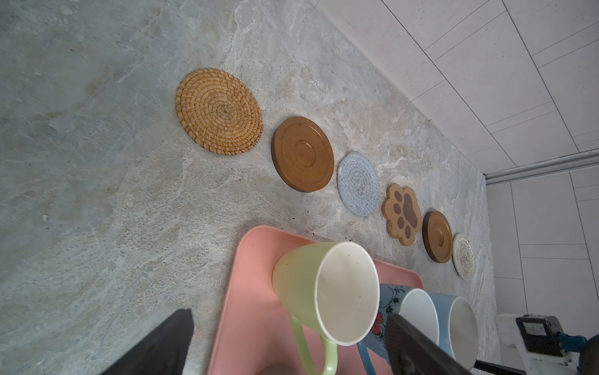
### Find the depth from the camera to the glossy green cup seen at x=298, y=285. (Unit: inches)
7.9 inches

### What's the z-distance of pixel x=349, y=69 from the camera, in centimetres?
43.1 centimetres

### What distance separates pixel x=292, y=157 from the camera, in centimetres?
30.7 centimetres

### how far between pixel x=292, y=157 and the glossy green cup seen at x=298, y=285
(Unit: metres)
0.170 metres

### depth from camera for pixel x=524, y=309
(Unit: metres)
0.616 metres

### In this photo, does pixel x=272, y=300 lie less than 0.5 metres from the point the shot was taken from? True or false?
true

